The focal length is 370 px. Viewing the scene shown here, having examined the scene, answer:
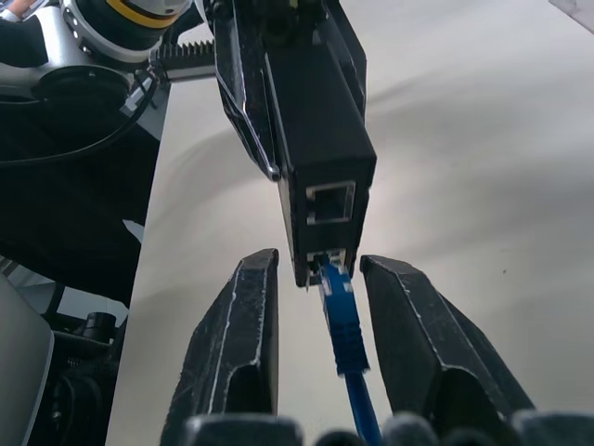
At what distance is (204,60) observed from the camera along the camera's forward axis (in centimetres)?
12.0

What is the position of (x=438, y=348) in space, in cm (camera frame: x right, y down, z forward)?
(2.5, 2.1, 6.1)

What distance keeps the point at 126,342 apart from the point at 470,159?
10.61 inches

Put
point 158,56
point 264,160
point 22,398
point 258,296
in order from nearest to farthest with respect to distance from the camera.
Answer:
point 258,296 → point 264,160 → point 158,56 → point 22,398

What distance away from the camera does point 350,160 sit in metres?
0.079

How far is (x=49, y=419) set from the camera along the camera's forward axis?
26.7 cm

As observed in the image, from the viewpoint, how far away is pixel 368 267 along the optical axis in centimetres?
10.1

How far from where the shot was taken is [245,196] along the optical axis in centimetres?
29.9

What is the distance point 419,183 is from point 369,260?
15.5cm

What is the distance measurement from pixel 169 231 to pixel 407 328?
27.3 cm

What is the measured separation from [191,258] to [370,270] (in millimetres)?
211

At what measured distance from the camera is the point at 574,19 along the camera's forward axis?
0.897 ft

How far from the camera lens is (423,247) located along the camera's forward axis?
0.690ft

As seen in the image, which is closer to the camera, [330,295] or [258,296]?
[258,296]

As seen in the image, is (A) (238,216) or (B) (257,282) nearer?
(B) (257,282)

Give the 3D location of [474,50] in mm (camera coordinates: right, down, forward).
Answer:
(148, -139, 294)

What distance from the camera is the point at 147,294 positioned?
0.921 ft

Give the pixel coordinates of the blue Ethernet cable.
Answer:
(342, 321)
